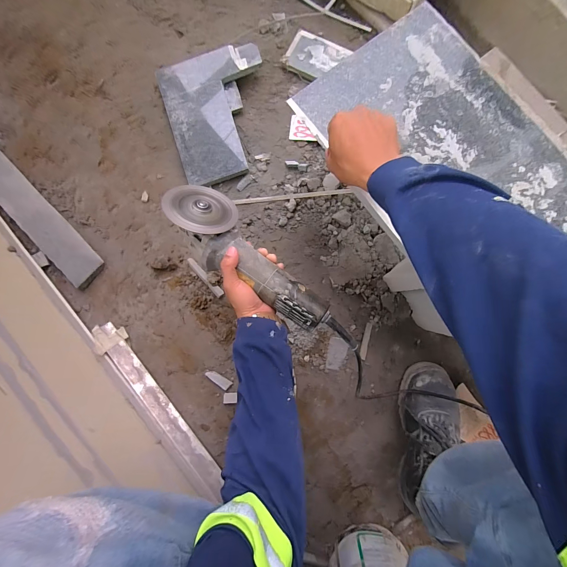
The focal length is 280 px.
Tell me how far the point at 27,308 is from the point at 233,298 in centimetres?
45.3

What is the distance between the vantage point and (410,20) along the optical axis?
0.426 meters

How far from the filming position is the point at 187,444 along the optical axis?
1.797 ft

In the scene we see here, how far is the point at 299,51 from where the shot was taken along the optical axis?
0.649m

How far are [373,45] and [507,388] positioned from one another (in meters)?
0.491

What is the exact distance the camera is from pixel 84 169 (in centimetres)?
63.8

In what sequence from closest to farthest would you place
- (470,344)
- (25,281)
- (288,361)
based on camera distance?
(470,344) < (288,361) < (25,281)

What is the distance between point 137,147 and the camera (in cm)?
64.5

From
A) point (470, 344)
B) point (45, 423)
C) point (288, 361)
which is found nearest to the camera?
point (470, 344)

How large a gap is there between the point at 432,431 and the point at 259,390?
36.9 centimetres

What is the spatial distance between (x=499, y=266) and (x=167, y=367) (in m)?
0.599

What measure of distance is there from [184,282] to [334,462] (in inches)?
19.61

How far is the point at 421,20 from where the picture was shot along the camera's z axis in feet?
1.388

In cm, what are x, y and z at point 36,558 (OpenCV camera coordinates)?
(-15.0, 16.6, 16.8)

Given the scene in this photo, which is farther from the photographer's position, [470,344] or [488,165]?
[488,165]

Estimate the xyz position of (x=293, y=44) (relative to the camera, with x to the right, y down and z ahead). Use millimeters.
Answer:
(23, -560, 651)

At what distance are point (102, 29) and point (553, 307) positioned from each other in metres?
1.005

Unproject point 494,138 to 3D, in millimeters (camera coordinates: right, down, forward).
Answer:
(309, -213, 408)

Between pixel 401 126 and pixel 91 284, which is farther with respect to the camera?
pixel 91 284

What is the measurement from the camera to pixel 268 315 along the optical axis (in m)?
0.401

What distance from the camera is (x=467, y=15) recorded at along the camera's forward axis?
32.42 inches

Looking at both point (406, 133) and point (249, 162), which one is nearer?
point (406, 133)

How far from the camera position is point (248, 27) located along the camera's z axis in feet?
2.167
